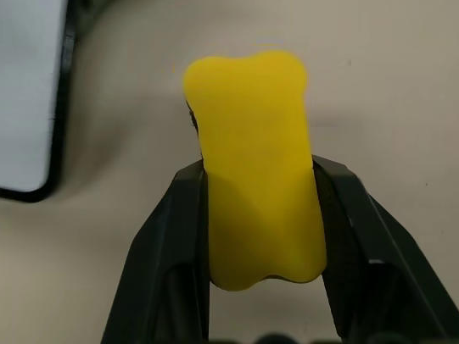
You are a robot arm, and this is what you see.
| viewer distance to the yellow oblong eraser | 9.2 centimetres |
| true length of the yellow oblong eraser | 5.9 centimetres |
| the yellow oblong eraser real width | 2.7 centimetres |
